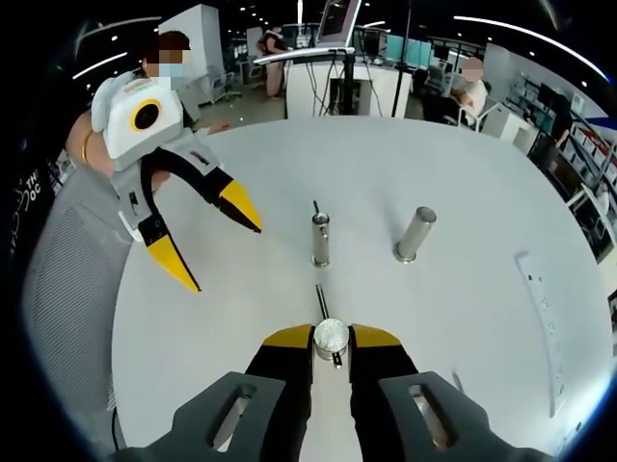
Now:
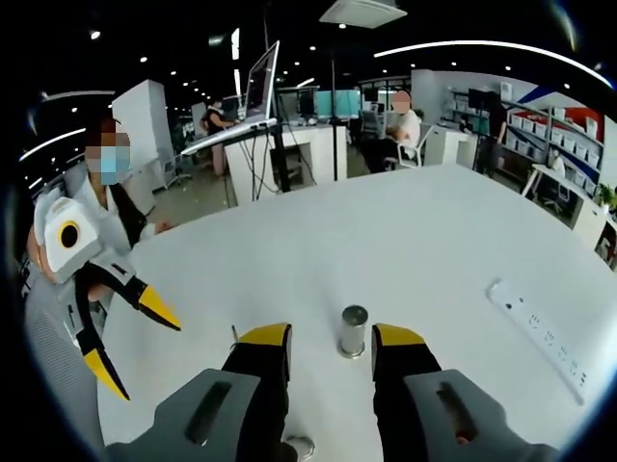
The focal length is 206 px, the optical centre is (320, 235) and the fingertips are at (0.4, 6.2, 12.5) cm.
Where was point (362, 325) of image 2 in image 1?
[429, 224]
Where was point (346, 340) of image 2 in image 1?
[403, 244]
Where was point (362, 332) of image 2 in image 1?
[425, 234]
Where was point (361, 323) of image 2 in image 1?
[430, 221]
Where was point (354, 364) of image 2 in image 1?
[408, 267]
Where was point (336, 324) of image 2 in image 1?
[394, 231]
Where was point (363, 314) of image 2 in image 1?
[432, 213]
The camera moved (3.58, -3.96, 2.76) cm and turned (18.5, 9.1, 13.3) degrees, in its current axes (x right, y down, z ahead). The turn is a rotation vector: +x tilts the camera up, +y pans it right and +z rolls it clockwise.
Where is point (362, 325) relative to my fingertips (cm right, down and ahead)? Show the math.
In image 1: (429, 224)
Lens distortion: too large to triangulate
Depth by eye ≈ 13.6 cm
Right of the camera ≈ 3.0 cm
Down from the camera ≈ 6.5 cm
From the fingertips = (right, down, depth) − fingertips = (3.0, 6.5, 13.6) − (0.4, 6.2, 12.5) = (2.6, 0.3, 1.1) cm
Would the fingertips close on that exact spot? maybe
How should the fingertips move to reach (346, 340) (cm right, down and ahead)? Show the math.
In image 1: (403, 244)
Lens distortion: too large to triangulate
Depth by eye ≈ 15.5 cm
Right of the camera ≈ 2.2 cm
Down from the camera ≈ 8.8 cm
From the fingertips = (right, down, depth) − fingertips = (2.2, 8.8, 15.5) − (0.4, 6.2, 12.5) = (1.8, 2.6, 3.0) cm
Would the fingertips close on that exact spot? no
